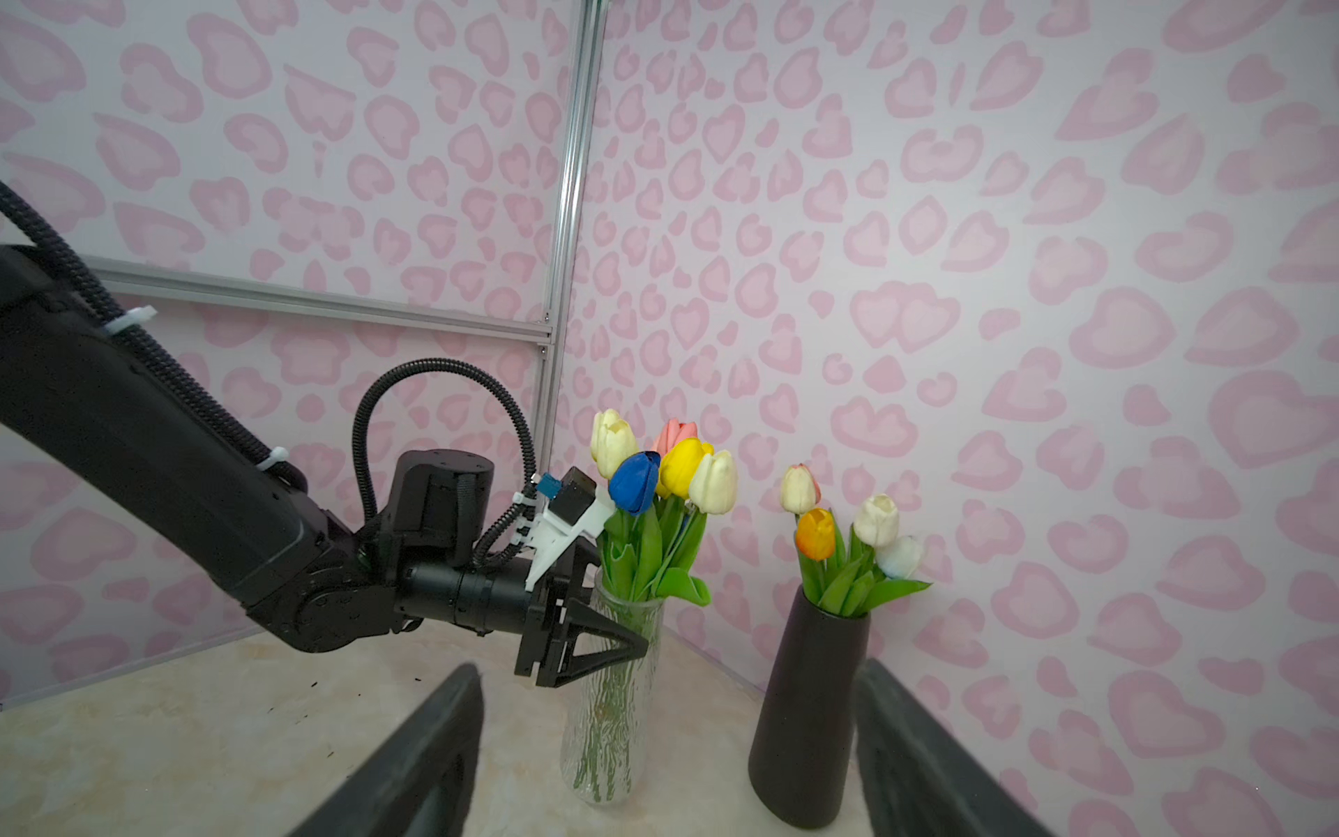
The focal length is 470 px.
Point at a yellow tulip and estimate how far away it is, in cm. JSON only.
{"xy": [816, 533], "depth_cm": 39.1}
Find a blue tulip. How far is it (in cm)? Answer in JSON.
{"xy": [634, 480], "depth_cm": 33.5}
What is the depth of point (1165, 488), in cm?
42.5
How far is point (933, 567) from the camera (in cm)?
53.9
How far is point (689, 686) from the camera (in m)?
0.630
